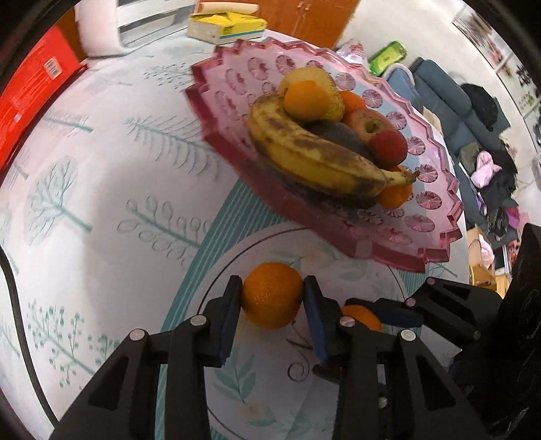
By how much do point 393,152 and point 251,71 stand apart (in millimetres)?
157

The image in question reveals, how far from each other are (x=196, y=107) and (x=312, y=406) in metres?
0.217

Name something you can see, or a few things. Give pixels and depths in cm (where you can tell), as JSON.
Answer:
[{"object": "spotted banana", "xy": [304, 152], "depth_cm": 10.5}, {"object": "black cable", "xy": [13, 292]}, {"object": "round floral placemat", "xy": [355, 274], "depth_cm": 16.2}, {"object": "pink scalloped dish", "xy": [436, 216], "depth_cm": 14.2}, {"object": "yellow box", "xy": [226, 28]}]

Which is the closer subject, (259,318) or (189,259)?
(259,318)

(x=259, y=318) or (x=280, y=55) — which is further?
(x=280, y=55)

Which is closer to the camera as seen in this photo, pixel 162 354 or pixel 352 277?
pixel 162 354

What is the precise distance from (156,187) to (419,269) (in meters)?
0.190

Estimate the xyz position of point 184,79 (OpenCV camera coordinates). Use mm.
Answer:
(-112, -197, 204)

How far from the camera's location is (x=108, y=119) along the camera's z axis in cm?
15.6

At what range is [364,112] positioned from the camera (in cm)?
16.0

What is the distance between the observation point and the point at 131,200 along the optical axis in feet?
0.448

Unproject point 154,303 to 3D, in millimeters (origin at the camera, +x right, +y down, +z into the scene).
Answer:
(-77, 49, 117)

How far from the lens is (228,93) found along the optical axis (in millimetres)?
142

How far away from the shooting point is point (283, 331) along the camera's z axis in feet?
0.434

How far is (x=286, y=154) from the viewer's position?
0.110 meters

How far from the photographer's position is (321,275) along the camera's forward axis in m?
0.155

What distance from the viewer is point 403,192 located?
5.73 inches

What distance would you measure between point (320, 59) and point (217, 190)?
0.221 m
